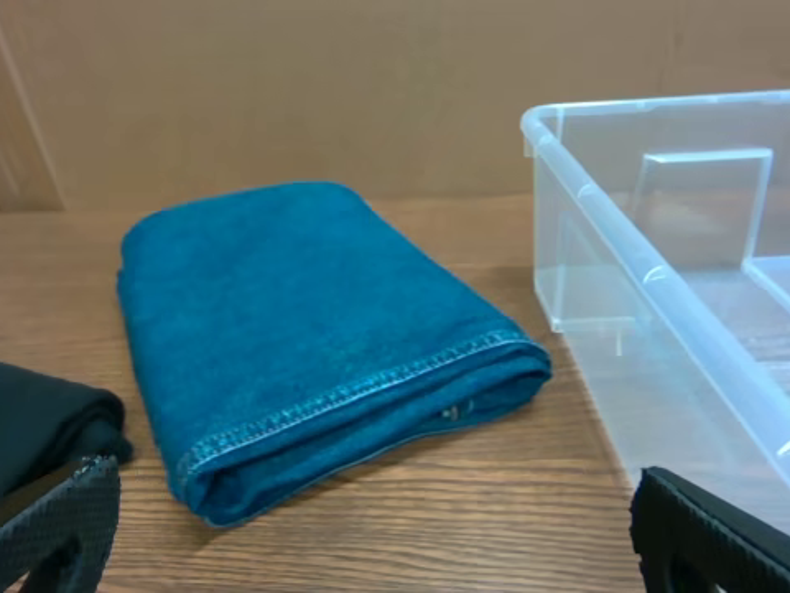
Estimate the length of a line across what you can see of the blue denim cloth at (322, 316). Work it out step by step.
Real size ≈ 19.9 cm
Edges: (143, 390), (441, 268)
Size in pixels = √((441 - 143)² + (390 - 268)²) = 322 px
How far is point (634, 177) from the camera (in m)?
0.395
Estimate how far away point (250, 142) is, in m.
0.587
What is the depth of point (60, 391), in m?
0.299
